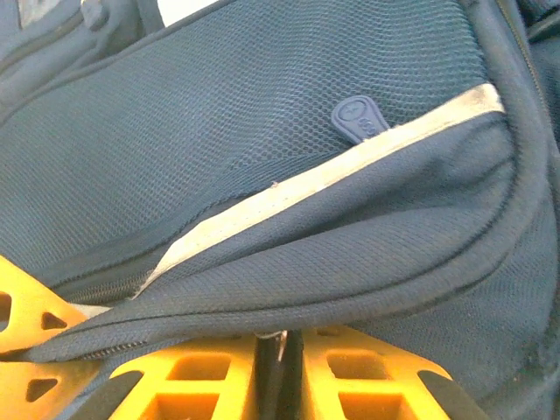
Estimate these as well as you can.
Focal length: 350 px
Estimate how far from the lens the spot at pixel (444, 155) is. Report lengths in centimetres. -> 8.3
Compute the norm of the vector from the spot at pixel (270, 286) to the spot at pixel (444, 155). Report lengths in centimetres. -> 5.3
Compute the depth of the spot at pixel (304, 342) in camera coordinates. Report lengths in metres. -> 0.075
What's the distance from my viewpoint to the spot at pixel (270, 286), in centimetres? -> 6.9
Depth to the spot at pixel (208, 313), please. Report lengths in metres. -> 0.068
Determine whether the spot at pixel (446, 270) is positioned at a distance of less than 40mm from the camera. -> no
